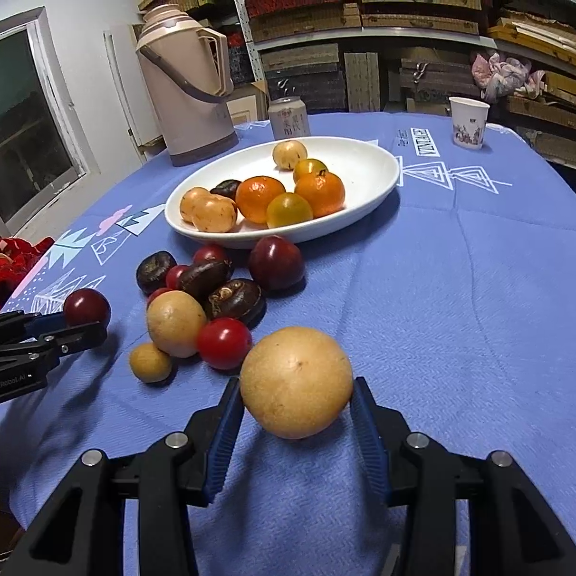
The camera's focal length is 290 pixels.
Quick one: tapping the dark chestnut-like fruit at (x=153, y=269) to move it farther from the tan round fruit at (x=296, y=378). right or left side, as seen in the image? right
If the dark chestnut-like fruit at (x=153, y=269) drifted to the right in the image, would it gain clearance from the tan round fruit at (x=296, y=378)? no
